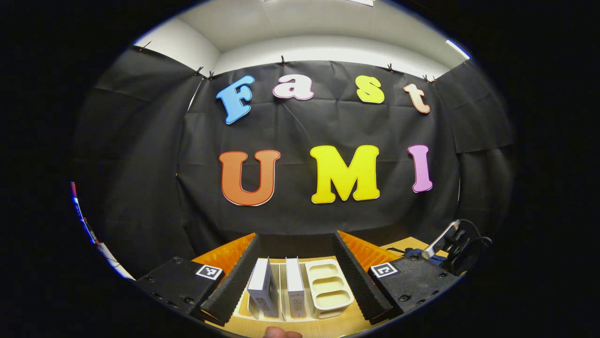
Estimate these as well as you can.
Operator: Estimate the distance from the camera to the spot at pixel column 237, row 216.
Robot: About 60.1 cm.
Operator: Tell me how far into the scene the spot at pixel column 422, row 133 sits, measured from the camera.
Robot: About 61.1 cm.
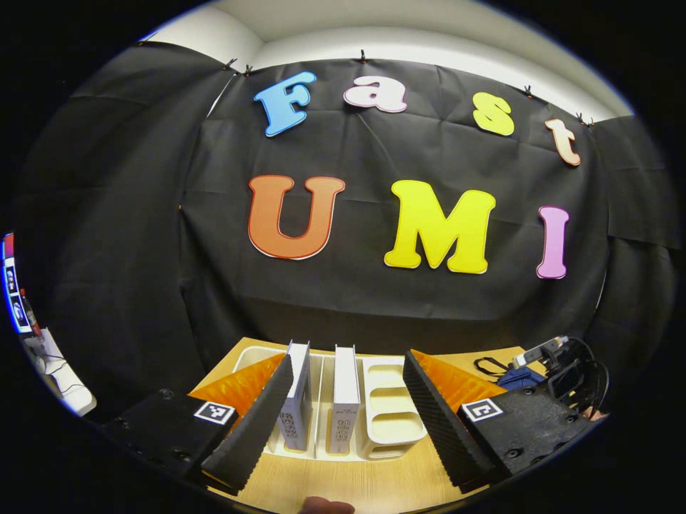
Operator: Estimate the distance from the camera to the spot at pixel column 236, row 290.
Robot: About 64.2 cm.
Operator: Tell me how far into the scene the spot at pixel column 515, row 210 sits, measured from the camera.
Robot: About 54.6 cm.
